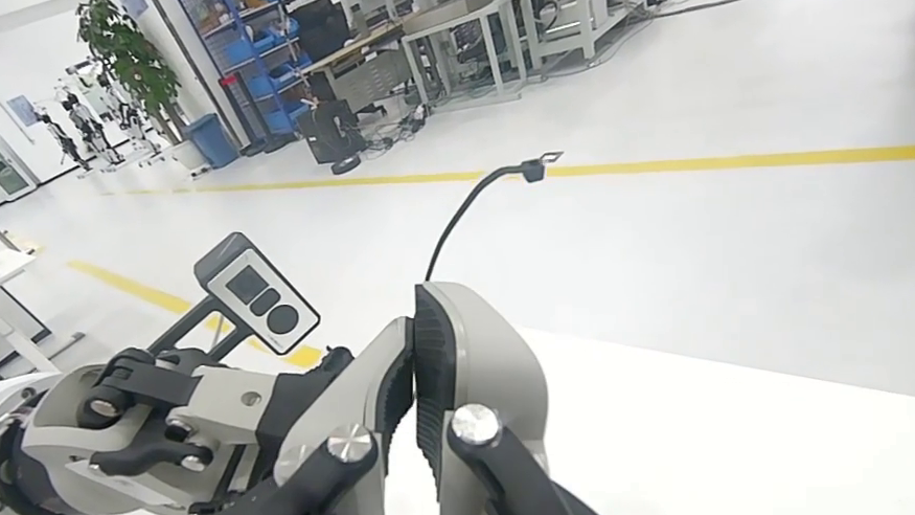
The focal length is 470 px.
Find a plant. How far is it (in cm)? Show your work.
Location: (108, 31)
Endpoints: (117, 83), (157, 49)
Size in pixels = sqrt((157 - 117)^2 + (83 - 49)^2) = 52 px
Actual size: about 52.4 cm
Depth = focal length * actual size / size in pixels = 470 * 52.4 / 52 = 473.6 cm
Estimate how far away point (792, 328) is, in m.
1.213
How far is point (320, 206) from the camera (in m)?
3.167
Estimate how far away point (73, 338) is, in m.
2.778
